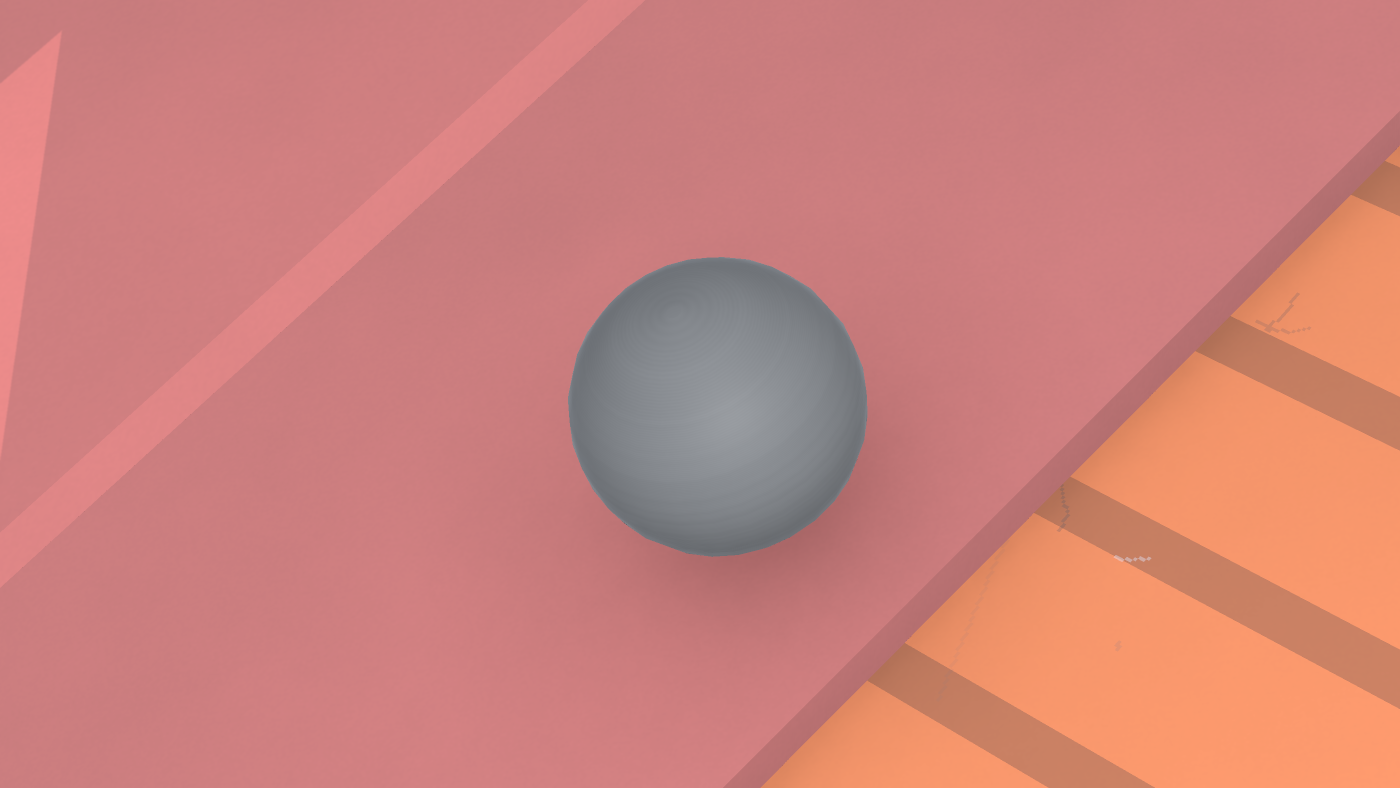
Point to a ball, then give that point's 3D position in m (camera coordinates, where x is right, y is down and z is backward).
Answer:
[717, 406], at (0.002, 0.002, -0.551)

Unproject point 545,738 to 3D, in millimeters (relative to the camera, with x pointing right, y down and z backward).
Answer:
(-23, 50, -573)

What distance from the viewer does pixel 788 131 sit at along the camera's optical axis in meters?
0.636

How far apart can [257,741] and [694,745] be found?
0.070 m

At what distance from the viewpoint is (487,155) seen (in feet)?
2.145

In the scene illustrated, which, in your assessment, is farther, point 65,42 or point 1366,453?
point 1366,453

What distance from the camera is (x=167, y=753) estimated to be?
59.2 centimetres

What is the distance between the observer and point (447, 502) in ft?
1.993

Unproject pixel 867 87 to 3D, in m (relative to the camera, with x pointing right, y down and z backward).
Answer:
(0.027, -0.050, -0.637)

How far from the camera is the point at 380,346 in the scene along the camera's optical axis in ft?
2.077

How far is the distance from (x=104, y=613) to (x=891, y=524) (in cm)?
12.8

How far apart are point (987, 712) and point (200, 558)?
133mm

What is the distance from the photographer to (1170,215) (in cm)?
60.0

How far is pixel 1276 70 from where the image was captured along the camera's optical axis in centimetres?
61.3

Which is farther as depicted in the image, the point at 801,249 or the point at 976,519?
the point at 801,249

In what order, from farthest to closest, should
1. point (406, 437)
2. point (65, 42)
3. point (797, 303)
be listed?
1. point (406, 437)
2. point (797, 303)
3. point (65, 42)

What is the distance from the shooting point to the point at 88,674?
60.7 cm

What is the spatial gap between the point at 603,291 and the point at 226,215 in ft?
0.549
